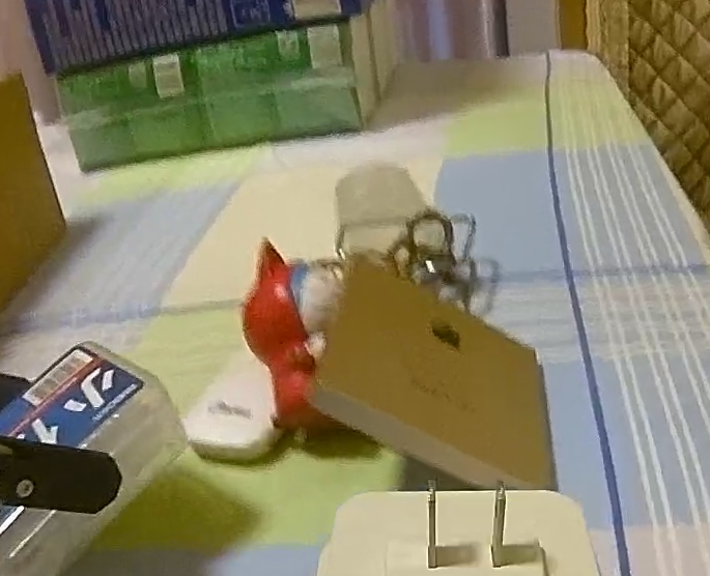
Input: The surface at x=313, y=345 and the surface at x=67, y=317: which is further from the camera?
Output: surface at x=67, y=317
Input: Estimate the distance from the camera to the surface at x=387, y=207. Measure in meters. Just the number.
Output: 0.431
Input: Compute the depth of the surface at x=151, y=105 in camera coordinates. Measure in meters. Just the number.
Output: 0.633
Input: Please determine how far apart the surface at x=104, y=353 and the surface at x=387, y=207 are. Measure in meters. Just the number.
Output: 0.207
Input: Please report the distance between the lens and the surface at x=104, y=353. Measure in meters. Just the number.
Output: 0.265
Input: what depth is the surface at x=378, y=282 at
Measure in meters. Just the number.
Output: 0.303
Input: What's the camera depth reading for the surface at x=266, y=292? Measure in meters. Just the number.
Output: 0.298
